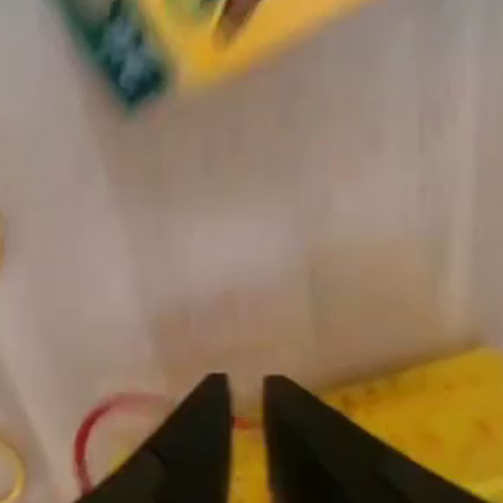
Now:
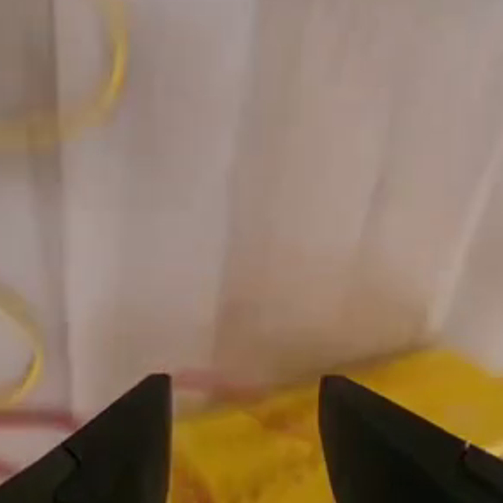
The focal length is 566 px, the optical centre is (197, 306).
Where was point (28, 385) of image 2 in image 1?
[18, 488]
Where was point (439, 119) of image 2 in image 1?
[365, 198]
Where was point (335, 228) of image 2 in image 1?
[277, 326]
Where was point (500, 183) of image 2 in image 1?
[483, 246]
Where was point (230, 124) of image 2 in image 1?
[121, 254]
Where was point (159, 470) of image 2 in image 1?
on the gripper
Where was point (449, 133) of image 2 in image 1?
[385, 209]
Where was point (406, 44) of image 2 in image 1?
[288, 138]
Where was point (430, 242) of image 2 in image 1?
[409, 321]
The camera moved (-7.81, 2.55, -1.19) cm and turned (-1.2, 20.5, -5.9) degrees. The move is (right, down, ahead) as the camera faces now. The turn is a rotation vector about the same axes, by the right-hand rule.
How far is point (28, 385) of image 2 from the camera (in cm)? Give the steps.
Same point in image 1: (18, 488)
Lens distortion: small
Without the rotation = (18, 488) rotated by (1.2, -20.5, 5.9) degrees = (-266, 478)
Parallax in x = -266 − 28 = -294 px
Pixels from centre = -266 − 197 = -463 px
Depth = (focal length × move right − pixels from centre × move ahead) / parallax = (566 × (-7.81) − (-463) × (-1.19)) / (-294) = (-4420.46 − 550.97) / (-294) = -4971.43 / (-294) = 16.9 cm
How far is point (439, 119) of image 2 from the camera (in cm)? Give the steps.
Same point in image 1: (365, 198)
Lens distortion: small
Without the rotation = (365, 198) rotated by (1.2, -20.5, 5.9) degrees = (169, 197)
Parallax in x = 169 − 439 = -270 px
Pixels from centre = 169 − 197 = -28 px
Depth = (focal length × move right − pixels from centre × move ahead) / parallax = (566 × (-7.81) − (-28) × (-1.19)) / (-270) = (-4420.46 − 33.32) / (-270) = -4453.78 / (-270) = 16.5 cm
